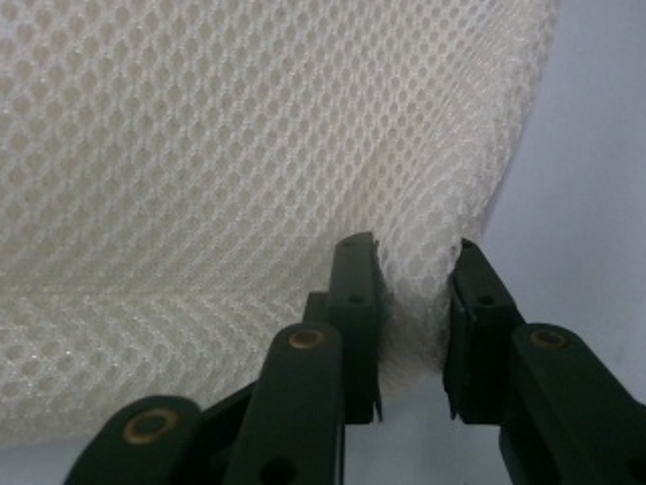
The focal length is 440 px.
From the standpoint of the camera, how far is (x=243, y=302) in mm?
116

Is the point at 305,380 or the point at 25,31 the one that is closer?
the point at 305,380

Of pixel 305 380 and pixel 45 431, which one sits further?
pixel 45 431

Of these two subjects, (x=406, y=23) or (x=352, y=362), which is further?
(x=406, y=23)

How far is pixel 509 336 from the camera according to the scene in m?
0.073

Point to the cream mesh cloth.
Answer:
(186, 152)

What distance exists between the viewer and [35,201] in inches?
3.85

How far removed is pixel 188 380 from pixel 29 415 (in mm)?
29

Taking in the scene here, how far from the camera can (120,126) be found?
101 mm

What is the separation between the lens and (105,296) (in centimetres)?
10.3

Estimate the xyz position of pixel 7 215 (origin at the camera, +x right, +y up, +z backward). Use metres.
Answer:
(-0.065, 0.006, -0.096)

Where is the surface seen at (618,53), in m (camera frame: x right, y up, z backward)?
(0.101, 0.065, -0.141)

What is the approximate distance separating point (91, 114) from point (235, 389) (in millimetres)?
68

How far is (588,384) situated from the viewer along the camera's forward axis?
58mm

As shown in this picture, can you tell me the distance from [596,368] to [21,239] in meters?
0.111

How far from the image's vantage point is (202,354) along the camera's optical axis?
10.0cm

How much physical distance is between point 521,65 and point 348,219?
57 mm

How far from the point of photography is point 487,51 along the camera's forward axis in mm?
111
